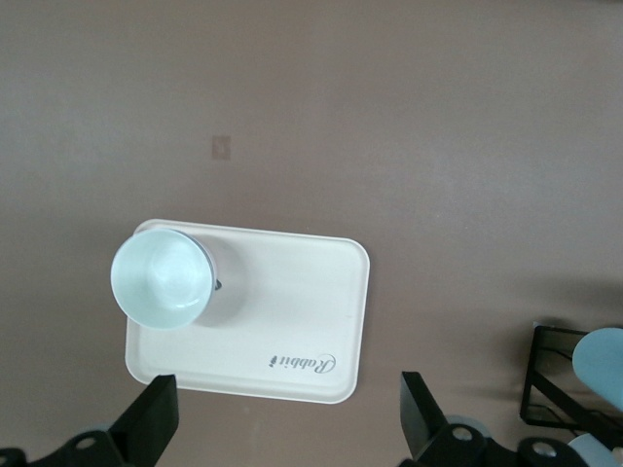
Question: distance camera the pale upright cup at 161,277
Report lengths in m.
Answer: 0.475

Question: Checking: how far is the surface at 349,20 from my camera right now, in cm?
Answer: 45.9

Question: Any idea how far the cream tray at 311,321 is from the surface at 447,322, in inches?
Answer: 7.0

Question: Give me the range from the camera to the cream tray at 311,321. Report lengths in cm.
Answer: 49.3

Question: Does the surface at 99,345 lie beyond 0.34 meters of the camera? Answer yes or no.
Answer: yes

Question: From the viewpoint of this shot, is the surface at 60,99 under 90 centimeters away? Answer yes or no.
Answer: yes

